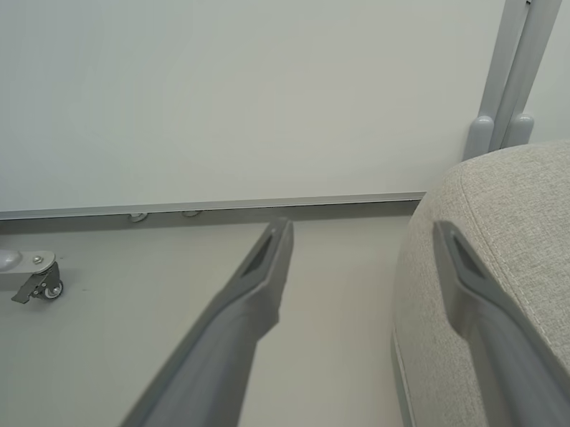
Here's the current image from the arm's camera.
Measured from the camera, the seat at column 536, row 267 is 19.6 cm away.
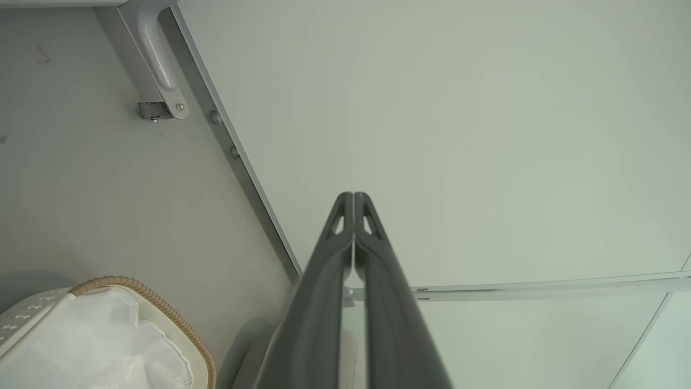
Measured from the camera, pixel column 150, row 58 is 44.3 cm away.
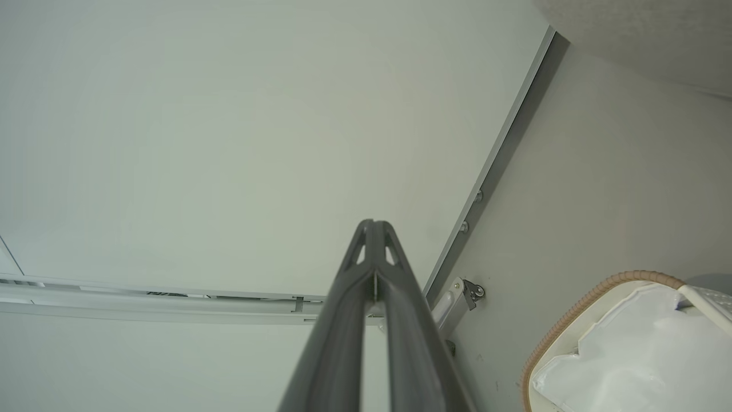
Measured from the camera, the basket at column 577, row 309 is 34.0 cm away.
